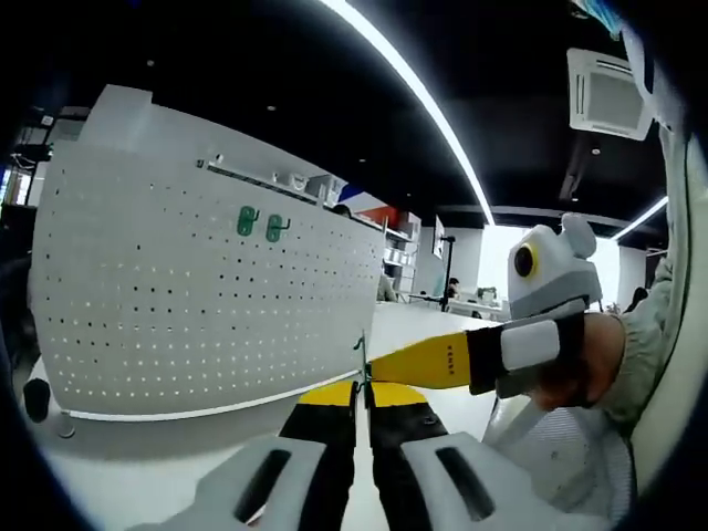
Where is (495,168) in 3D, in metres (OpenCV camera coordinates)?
(2.153, -1.592, 2.976)

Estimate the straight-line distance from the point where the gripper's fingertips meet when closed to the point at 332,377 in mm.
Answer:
436

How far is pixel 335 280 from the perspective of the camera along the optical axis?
477 mm

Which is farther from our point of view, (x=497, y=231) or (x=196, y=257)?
(x=497, y=231)

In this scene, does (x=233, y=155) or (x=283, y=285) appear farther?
(x=233, y=155)

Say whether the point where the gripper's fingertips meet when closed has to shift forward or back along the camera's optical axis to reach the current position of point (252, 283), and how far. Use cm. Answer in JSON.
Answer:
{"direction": "forward", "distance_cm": 20.9}

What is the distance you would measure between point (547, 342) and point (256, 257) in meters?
0.355

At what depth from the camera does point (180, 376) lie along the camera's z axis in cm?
24.1

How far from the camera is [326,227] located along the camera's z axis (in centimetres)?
44.0

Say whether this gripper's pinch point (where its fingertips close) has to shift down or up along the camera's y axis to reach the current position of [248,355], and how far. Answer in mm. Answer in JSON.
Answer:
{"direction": "down", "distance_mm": 89}

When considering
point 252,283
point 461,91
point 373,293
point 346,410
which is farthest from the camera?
point 461,91

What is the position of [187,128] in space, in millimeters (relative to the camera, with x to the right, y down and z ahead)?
(-1991, -1649, 1809)

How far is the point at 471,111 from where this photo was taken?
191.1 centimetres

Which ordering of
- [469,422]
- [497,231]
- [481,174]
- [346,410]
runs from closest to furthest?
[346,410] → [469,422] → [481,174] → [497,231]

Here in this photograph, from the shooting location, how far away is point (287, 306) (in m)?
0.390

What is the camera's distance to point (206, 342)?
0.277 m

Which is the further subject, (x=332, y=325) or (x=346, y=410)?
(x=332, y=325)

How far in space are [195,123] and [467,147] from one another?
11.557 feet

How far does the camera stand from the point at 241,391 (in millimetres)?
324

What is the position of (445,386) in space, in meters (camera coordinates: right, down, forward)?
(0.042, 0.056, 0.097)

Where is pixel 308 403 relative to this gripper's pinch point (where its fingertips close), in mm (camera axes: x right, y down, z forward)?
(-17, 1, -46)

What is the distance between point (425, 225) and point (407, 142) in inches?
121.60

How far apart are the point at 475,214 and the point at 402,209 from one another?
1.857 metres

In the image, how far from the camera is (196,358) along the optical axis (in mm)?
263

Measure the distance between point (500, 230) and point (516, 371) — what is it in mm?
6073

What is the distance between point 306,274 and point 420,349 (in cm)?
33.7

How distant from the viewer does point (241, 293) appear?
0.320 metres
